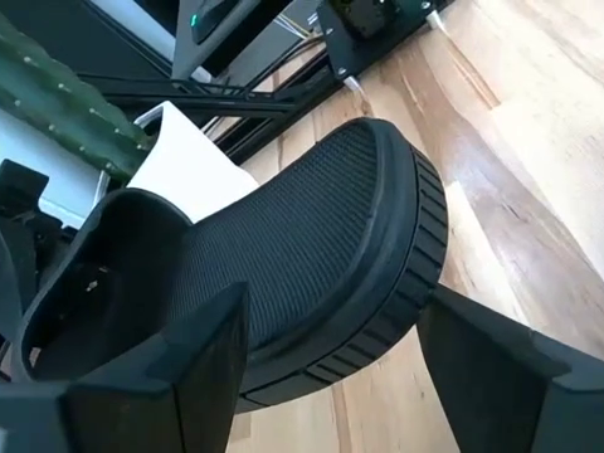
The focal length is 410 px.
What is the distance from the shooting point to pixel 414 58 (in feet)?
1.416

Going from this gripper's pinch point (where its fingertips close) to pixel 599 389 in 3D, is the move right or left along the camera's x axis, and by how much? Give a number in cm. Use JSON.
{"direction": "right", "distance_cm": 2.8}

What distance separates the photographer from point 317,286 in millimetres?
105

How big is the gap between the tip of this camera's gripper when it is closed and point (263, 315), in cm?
2.2

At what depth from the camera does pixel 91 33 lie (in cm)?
289.6

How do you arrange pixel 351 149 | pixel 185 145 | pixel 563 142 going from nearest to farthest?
pixel 351 149, pixel 563 142, pixel 185 145

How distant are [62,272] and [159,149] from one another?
0.250m

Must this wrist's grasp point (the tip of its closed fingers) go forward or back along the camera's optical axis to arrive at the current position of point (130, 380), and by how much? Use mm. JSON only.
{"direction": "back", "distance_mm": 52}

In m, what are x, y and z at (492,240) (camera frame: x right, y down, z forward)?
(0.129, 0.010, 0.276)

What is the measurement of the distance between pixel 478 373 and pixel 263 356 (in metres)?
0.053

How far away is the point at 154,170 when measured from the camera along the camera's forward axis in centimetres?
39.9

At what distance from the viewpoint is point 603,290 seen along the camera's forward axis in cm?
22.1

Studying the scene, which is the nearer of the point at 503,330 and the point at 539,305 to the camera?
the point at 503,330

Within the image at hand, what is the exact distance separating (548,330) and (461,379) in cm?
18.4

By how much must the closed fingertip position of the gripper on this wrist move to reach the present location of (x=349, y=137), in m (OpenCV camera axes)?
(0.006, -0.048, 0.023)

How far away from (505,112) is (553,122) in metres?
0.040

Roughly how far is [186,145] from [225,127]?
0.184 meters

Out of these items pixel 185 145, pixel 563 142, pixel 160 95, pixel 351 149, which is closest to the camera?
pixel 351 149

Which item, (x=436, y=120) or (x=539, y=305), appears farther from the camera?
(x=436, y=120)

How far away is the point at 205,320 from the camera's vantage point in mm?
80

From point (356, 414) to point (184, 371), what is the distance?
0.816 feet

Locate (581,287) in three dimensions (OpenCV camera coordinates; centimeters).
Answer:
(15.8, 3.4, 22.8)

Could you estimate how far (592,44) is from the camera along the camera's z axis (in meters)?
0.301

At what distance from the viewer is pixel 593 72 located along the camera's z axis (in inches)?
11.38

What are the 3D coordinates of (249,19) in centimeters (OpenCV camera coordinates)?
(-9.6, -38.2, 74.9)

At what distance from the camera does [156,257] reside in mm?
189

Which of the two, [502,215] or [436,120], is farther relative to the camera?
[436,120]
